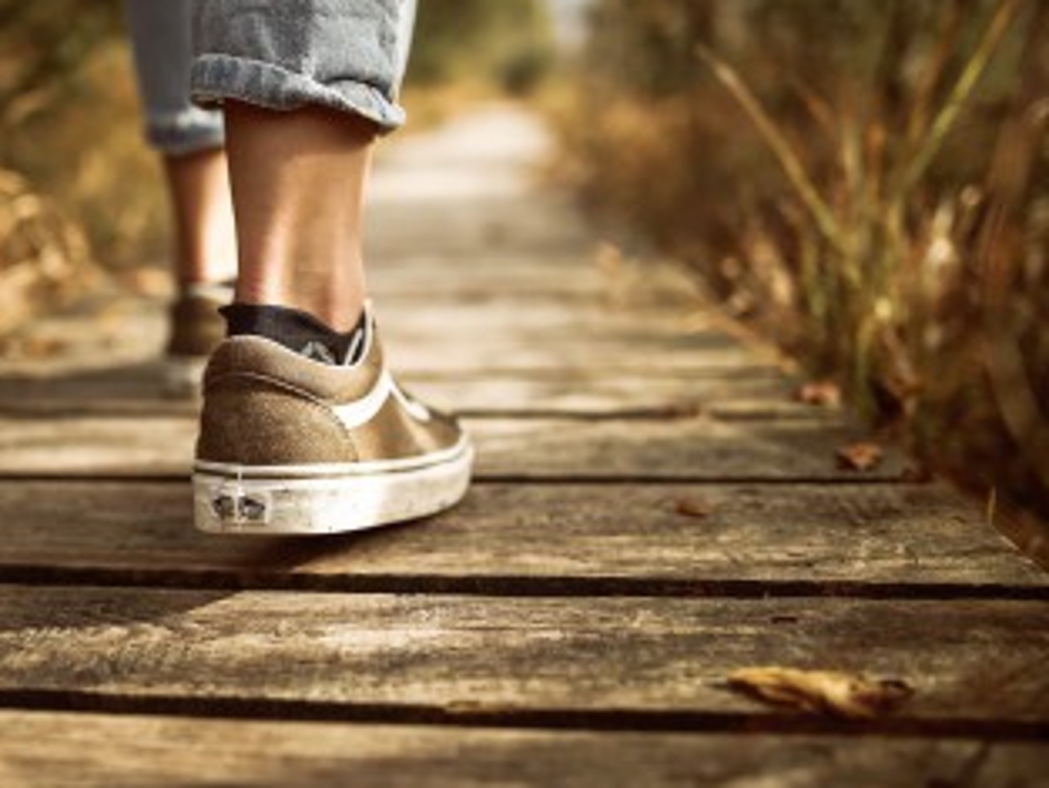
In this picture, how far from the camera is the wooden plank at (350, 561)? In cm, please.
Answer:
Looks like 94.1 cm.
In this picture, how far from the camera is the rolled jeans cuff at (289, 88)? In cm, please.
Answer:
Looks like 91.1 cm.
In this picture, how far from the camera is the canvas shoe upper at (320, 444)? In cm, please.
Answer:
Looks like 93.4 cm.
In this picture, how far from the camera is the black sock? In cm, please.
Answer:
Looks like 96.9 cm.
